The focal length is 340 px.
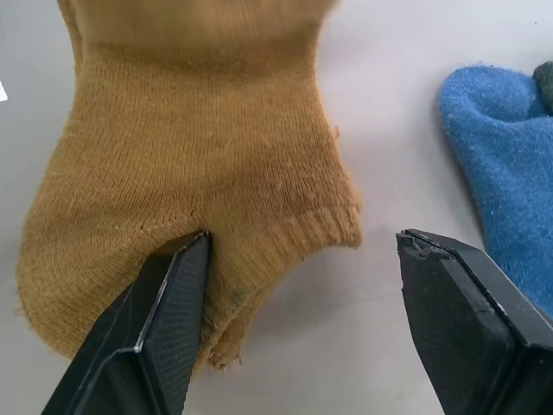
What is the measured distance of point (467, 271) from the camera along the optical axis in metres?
0.070

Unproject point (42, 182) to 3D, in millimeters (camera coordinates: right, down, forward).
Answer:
(-66, -7, 96)

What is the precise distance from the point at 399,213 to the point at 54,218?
11.1cm

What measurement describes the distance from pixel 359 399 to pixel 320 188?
0.063 m

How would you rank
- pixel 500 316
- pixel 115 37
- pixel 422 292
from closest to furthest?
pixel 500 316
pixel 422 292
pixel 115 37

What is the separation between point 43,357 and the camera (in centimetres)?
8.8

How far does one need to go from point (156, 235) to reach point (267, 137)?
44 millimetres

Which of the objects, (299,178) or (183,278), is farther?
(299,178)

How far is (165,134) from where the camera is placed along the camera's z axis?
0.354ft

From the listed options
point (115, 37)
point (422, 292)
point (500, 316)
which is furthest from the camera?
point (115, 37)

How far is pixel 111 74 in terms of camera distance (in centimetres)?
10.8

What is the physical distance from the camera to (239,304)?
3.66 inches

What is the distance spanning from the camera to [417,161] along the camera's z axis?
0.135 meters

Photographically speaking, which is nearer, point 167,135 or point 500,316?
point 500,316

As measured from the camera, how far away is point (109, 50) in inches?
4.26

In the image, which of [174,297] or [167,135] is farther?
[167,135]

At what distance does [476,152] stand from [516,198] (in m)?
0.022

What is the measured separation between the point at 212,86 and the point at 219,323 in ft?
0.249

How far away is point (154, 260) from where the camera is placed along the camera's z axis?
0.256 feet

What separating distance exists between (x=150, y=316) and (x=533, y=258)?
12.8 cm

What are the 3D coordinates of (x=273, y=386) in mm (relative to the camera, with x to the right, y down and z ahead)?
(0, 50, 96)

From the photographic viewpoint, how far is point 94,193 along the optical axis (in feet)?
0.319

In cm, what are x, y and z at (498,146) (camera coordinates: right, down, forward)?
(8.7, -2.4, 12.8)
